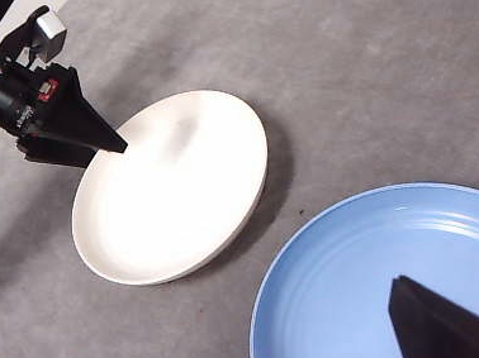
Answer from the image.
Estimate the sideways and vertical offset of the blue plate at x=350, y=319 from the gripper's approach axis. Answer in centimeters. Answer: Shift 10.9 centimeters right and 15.8 centimeters down.
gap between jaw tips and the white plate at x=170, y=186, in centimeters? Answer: 40.1 centimeters away.
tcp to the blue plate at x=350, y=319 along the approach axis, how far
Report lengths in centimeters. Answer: Roughly 20.3 centimeters ahead of the tips.
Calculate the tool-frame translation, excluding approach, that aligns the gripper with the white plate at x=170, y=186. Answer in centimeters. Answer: You'd move 0.9 centimeters left and 14.1 centimeters down.
